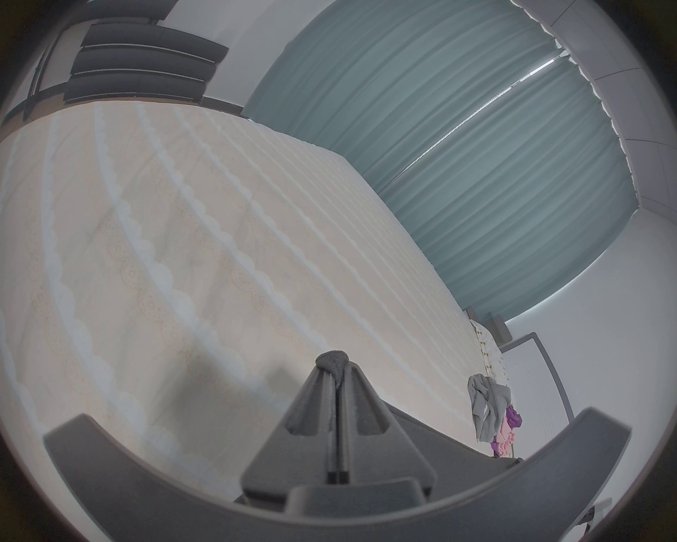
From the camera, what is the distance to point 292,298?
0.654 ft

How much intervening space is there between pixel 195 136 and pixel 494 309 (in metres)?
2.26

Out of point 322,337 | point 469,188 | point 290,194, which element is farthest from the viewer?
point 469,188

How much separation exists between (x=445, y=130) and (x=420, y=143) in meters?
0.22

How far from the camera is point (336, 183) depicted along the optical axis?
57.2cm

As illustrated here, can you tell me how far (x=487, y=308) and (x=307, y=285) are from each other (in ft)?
6.55

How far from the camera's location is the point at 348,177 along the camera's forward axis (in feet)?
2.54

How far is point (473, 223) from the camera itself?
3.985 ft

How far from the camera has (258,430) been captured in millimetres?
104

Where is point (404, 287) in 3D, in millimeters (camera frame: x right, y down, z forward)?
(182, 44, 480)

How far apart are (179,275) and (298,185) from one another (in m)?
0.31

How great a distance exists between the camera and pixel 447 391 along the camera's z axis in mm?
347

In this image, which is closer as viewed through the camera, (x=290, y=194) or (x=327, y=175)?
(x=290, y=194)

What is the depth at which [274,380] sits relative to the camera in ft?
0.45

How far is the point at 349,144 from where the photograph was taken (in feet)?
4.29

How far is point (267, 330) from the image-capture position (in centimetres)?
15.9

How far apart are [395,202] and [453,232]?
0.54 metres

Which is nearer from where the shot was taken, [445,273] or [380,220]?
[380,220]

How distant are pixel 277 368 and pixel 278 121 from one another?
6.881 feet

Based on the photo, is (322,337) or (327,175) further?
(327,175)

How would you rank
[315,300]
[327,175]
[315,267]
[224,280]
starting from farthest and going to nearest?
[327,175] > [315,267] > [315,300] > [224,280]

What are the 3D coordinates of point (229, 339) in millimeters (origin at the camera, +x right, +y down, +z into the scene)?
(-88, 56, 130)

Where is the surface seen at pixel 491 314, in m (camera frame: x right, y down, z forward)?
(1.549, 0.440, 1.480)
